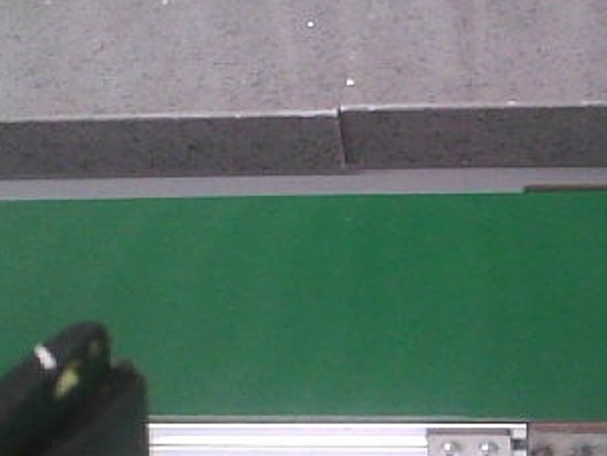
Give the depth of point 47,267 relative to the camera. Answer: about 50.8 centimeters
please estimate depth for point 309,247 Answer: about 49.1 centimeters
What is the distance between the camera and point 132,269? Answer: about 49.7 centimeters
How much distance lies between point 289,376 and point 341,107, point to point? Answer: about 17.3 centimeters
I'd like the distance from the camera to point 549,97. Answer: about 52.1 centimeters
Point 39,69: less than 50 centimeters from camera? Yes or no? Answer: no
